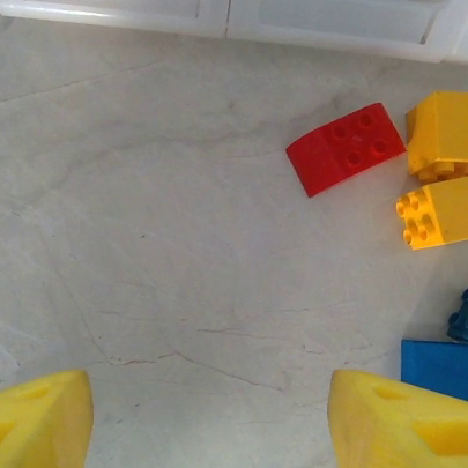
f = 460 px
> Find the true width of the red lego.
3.1 cm
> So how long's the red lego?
5.9 cm
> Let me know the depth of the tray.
23.3 cm
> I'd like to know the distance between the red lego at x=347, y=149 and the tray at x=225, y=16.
9.4 cm
